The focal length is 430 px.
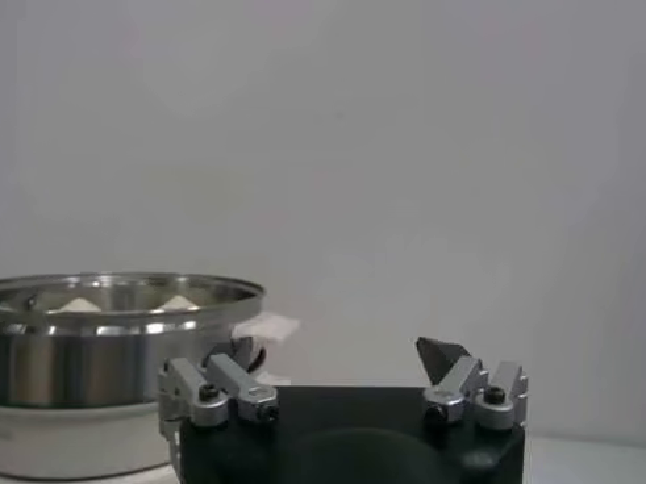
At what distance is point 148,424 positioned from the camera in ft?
1.11

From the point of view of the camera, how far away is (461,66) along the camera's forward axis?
0.62m

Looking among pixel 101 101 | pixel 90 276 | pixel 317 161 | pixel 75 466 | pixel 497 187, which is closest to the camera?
pixel 75 466

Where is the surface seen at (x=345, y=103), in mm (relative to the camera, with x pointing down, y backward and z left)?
(-213, -663, -34)

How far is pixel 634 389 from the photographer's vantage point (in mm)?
573

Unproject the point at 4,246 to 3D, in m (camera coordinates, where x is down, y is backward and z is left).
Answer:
(0.009, -0.819, 0.618)

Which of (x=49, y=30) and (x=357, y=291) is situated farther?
(x=49, y=30)

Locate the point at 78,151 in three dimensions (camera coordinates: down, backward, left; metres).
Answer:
(-0.166, -0.784, 0.452)

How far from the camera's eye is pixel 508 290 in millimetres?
607

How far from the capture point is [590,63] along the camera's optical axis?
1.897 ft

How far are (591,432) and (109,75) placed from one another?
95.8 cm

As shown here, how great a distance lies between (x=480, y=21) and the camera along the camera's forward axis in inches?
24.03

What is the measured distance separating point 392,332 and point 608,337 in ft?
0.94

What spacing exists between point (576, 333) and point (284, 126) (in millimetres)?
520

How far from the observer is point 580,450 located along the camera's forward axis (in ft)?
1.85

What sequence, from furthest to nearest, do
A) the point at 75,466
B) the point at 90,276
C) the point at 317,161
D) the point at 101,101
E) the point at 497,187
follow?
1. the point at 101,101
2. the point at 317,161
3. the point at 497,187
4. the point at 90,276
5. the point at 75,466

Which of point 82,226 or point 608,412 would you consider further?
point 82,226

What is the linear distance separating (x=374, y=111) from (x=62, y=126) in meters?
0.58

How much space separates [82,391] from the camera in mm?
316

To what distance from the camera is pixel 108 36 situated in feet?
2.53

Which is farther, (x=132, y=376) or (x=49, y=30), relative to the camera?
(x=49, y=30)

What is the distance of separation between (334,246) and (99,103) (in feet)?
1.67

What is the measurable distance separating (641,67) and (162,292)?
27.45 inches
